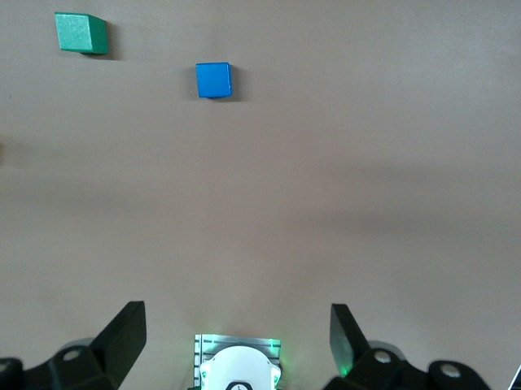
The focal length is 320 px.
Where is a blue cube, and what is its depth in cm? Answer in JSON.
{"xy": [214, 75], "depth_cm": 47.5}
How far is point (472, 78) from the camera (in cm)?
52.3
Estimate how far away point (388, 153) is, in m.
0.57
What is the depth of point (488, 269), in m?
0.65
